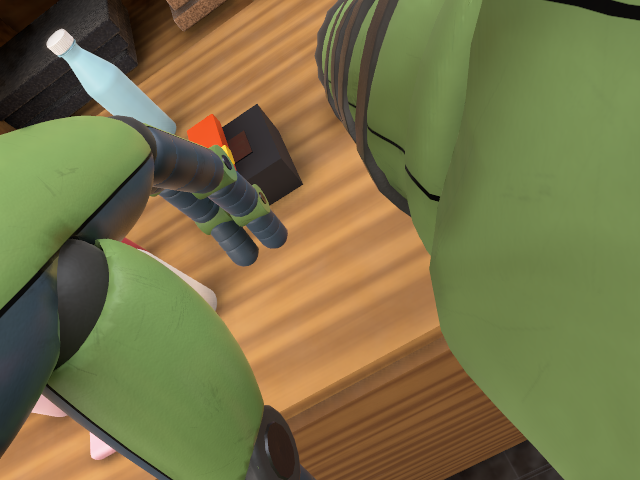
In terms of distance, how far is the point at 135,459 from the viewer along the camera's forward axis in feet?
0.282

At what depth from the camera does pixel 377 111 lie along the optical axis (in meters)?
0.088

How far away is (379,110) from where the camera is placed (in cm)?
8.7

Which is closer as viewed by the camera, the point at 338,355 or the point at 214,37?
the point at 338,355

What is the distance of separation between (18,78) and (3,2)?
403 mm

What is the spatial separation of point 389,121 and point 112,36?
3.598ft

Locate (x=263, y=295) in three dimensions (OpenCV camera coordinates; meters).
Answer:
(-0.069, 0.067, 0.573)

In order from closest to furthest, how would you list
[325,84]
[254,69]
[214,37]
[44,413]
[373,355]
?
1. [325,84]
2. [373,355]
3. [44,413]
4. [254,69]
5. [214,37]

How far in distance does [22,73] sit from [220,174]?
1.119 meters

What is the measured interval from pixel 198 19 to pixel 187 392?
109.5cm

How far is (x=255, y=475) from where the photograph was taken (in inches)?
3.75

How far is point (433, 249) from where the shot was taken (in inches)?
1.86

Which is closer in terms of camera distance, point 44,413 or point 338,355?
point 338,355

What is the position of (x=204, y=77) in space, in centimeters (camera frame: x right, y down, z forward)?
(-21.0, -29.5, 85.8)

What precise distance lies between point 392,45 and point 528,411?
0.204ft

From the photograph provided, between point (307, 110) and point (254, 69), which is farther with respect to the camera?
point (254, 69)

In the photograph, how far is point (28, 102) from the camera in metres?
1.052

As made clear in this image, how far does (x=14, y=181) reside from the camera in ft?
0.241

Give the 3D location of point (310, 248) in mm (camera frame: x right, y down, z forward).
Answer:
(-12, 10, 575)

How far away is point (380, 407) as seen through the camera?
0.548 metres

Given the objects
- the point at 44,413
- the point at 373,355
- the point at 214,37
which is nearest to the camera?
the point at 373,355

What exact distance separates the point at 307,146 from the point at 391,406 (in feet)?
1.171

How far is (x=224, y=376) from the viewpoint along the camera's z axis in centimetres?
8.8
